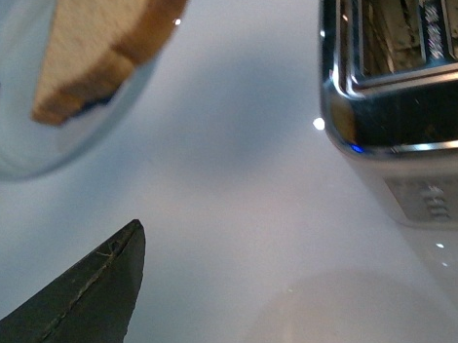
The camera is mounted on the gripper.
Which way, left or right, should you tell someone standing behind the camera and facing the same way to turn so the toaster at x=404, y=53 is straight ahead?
Right

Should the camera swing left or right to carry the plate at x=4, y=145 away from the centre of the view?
Right

